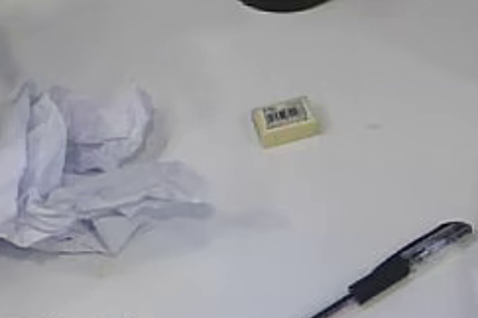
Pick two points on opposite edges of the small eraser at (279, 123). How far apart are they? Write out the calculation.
True size ≈ 3.4 cm
Edges: (257, 130), (316, 113)
Size in pixels = √((316 − 257)² + (130 − 113)²) = 61 px
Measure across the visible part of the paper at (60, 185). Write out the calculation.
True size ≈ 8.7 cm
Edges: (52, 89), (66, 251)
Size in pixels = √((66 − 52)² + (251 − 89)²) = 163 px
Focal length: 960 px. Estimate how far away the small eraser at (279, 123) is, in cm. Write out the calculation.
Depth = focal length × true size ÷ size in pixels = 960 × 3.4 ÷ 61 = 53.5 cm
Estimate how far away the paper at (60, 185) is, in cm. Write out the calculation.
Depth = focal length × true size ÷ size in pixels = 960 × 8.7 ÷ 163 = 51.2 cm
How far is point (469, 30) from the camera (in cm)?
56.8
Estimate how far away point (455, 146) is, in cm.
51.2
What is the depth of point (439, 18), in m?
0.58
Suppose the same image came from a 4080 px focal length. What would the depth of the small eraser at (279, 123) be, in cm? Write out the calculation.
Depth = focal length × true size ÷ size in pixels = 4080 × 3.4 ÷ 61 = 227.4 cm
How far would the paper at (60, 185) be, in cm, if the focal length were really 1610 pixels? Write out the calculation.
Depth = focal length × true size ÷ size in pixels = 1610 × 8.7 ÷ 163 = 85.9 cm
